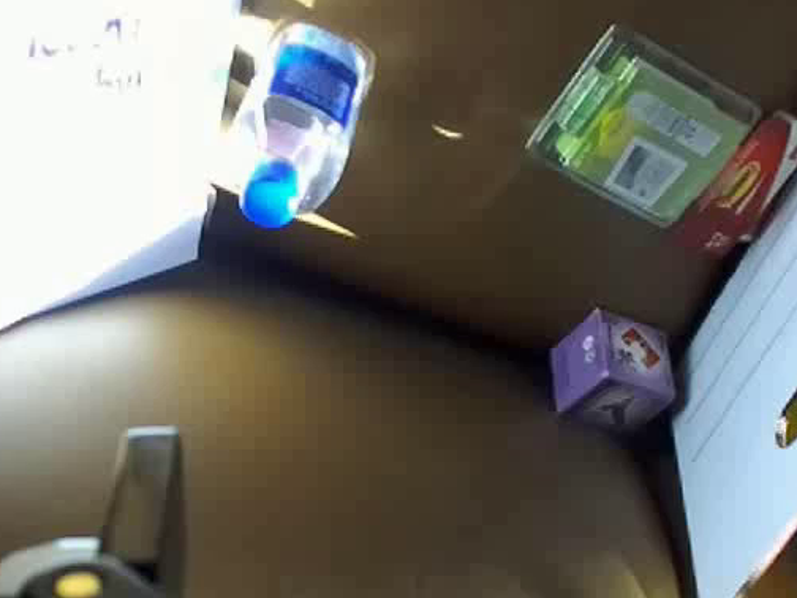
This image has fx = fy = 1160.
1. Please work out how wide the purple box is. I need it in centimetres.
About 9.3 centimetres.
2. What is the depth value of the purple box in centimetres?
About 83.2 centimetres.
